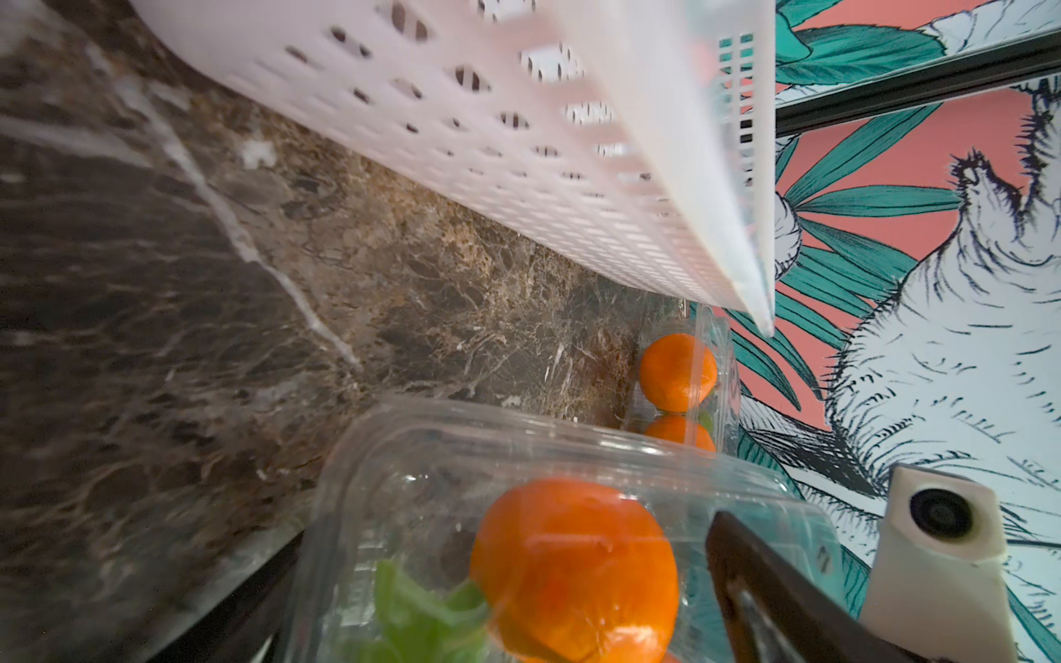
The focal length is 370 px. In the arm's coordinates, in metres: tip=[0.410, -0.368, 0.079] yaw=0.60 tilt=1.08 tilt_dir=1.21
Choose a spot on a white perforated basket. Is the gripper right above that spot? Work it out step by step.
White perforated basket: at (455, 88)
Going straight down, the gripper lands at: (382, 486)
Offset right in the picture: about -0.036 m, after correcting for the viewing angle (in raw pixels, the point is right of the landing spot)
Offset up in the picture: about 0.086 m
Picture right, in the arm's axes = (cos(yaw), sin(yaw)) = (cos(0.60), sin(0.60)) = (0.825, 0.565)
Picture up, in the arm's axes = (-sin(yaw), cos(yaw)) = (-0.565, 0.825)
Move = offset right * picture right + offset up * picture up = -0.036 * (0.825, 0.565) + 0.086 * (-0.565, 0.825) = (-0.078, 0.051) m
New position = tip + move = (0.410, -0.368) + (-0.078, 0.051) = (0.332, -0.317) m
Length of the move = sqrt((-0.078)^2 + 0.051^2) = 0.093 m
Lined up (within 0.02 m)? 0.093 >= 0.02, so no
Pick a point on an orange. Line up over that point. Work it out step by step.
Orange: at (665, 371)
Going straight down, the gripper lands at: (382, 486)
Offset right in the picture: about 0.246 m
Offset up in the picture: about 0.023 m
Picture right, in the arm's axes = (cos(yaw), sin(yaw)) = (cos(0.60), sin(0.60)) = (0.825, 0.565)
Picture up, in the arm's axes = (-sin(yaw), cos(yaw)) = (-0.565, 0.825)
Move = offset right * picture right + offset up * picture up = 0.246 * (0.825, 0.565) + 0.023 * (-0.565, 0.825) = (0.190, 0.158) m
New position = tip + move = (0.410, -0.368) + (0.190, 0.158) = (0.600, -0.210) m
Length of the move = sqrt(0.190^2 + 0.158^2) = 0.247 m
Lined up already (within 0.02 m)? 0.247 >= 0.02, so no
